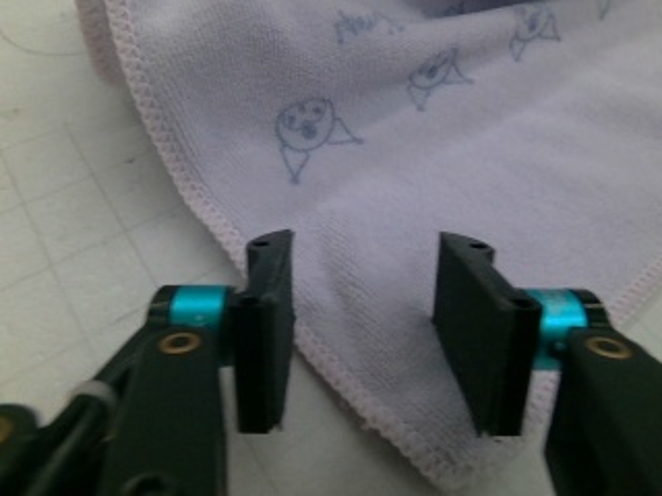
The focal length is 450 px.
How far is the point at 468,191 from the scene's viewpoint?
0.420ft

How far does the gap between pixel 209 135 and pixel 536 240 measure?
8.8 centimetres

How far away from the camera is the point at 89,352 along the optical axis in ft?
0.338

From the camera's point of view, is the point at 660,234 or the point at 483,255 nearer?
the point at 483,255

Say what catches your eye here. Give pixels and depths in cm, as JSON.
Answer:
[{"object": "towel", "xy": [464, 135], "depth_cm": 14.5}]

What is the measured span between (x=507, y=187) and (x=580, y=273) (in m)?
0.032

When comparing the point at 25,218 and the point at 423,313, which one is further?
the point at 25,218

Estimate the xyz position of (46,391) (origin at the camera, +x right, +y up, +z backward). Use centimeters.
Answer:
(-6.3, -3.2, -9.7)

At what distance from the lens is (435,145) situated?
0.456 feet

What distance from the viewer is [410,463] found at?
3.41 inches

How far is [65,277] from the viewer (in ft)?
0.368

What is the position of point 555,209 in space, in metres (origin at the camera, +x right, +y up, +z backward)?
(0.063, 0.011, -0.127)

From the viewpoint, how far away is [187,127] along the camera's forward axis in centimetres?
10.3

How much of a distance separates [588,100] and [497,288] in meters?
0.129

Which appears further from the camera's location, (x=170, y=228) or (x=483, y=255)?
(x=170, y=228)

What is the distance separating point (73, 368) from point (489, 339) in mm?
89

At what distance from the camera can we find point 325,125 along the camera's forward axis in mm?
124

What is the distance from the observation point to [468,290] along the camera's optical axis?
0.081 metres
